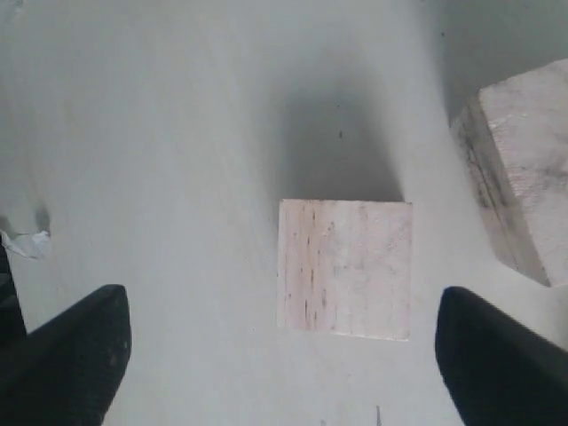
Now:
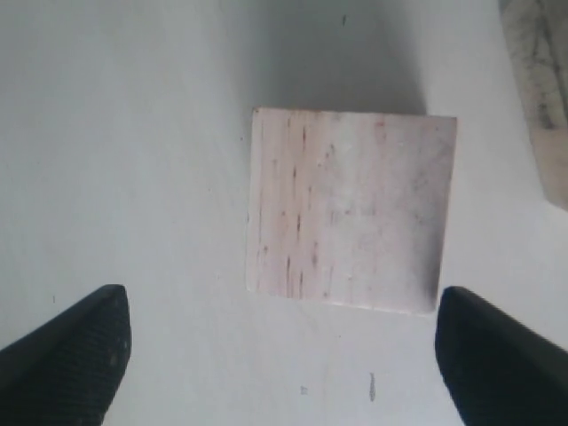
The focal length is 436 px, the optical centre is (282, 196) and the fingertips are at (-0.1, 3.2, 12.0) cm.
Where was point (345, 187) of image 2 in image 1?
[342, 250]
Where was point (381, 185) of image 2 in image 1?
[366, 248]
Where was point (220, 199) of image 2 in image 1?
[253, 266]
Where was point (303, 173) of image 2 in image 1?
[314, 241]
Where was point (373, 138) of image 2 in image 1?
[358, 217]
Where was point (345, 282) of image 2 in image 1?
[346, 318]
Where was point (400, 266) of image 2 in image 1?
[383, 305]
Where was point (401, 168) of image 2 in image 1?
[378, 236]
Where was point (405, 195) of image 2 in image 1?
[382, 255]
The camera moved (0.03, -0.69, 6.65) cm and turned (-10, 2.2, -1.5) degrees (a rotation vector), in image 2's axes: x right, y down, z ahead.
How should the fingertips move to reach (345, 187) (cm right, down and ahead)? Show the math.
Match in image 1: (342, 250)
Lens distortion: small
Without the rotation = (342, 250) rotated by (10, -2.2, 1.5) degrees = (324, 175)
Parallax in x = 324 - 345 = -21 px
Pixels from centre = 324 - 282 = 42 px
Depth = (focal length * move right - pixels from centre * move ahead) / parallax = (436 * 0.03 - 42 * 6.65) / (-21) = (13.08 - 279.3) / (-21) = -266.22 / (-21) = 12.7 cm
Right of the camera = (x - centre x) * depth / focal length = (345 - 282) * 12.7 / 436 = 1.8 cm
Down from the camera = (y - centre y) * depth / focal length = (187 - 196) * 12.7 / 436 = -0.3 cm
Offset = (right, down, depth) - fingertips = (1.8, -0.3, 12.7) - (-0.1, 3.2, 12.0) = (1.9, -3.5, 0.7) cm
Would the fingertips close on that exact spot? no
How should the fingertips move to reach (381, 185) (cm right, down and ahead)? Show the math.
Match in image 1: (366, 248)
Lens distortion: small
Without the rotation = (366, 248) rotated by (10, -2.2, 1.5) degrees = (348, 173)
Parallax in x = 348 - 381 = -33 px
Pixels from centre = 348 - 282 = 66 px
Depth = (focal length * move right - pixels from centre * move ahead) / parallax = (436 * 0.03 - 66 * 6.65) / (-33) = (13.08 - 438.9) / (-33) = -425.82 / (-33) = 12.9 cm
Right of the camera = (x - centre x) * depth / focal length = (381 - 282) * 12.9 / 436 = 2.9 cm
Down from the camera = (y - centre y) * depth / focal length = (185 - 196) * 12.9 / 436 = -0.3 cm
Offset = (right, down, depth) - fingertips = (2.9, -0.3, 12.9) - (-0.1, 3.2, 12.0) = (3.0, -3.5, 0.9) cm
Would the fingertips close on that exact spot? no
